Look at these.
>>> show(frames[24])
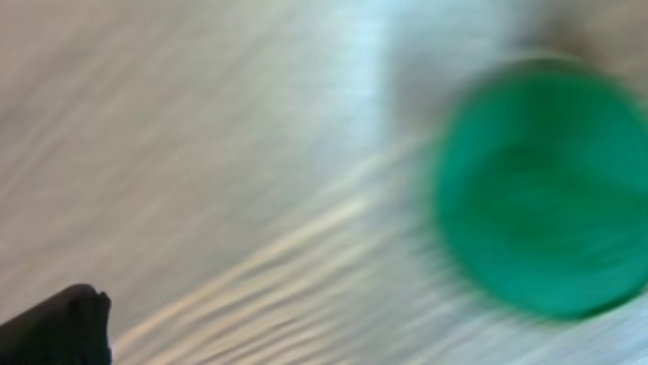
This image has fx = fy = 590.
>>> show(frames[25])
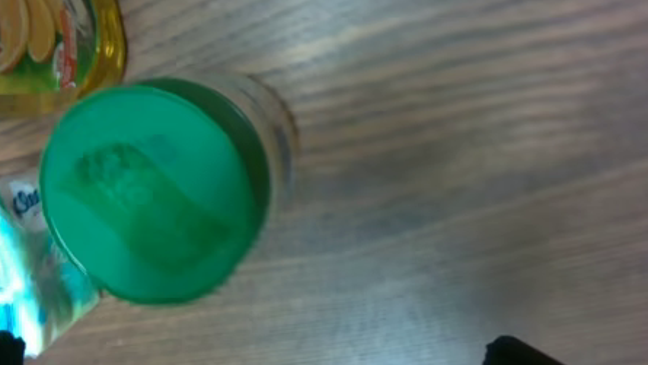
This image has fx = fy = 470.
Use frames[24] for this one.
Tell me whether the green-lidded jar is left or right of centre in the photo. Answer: Right
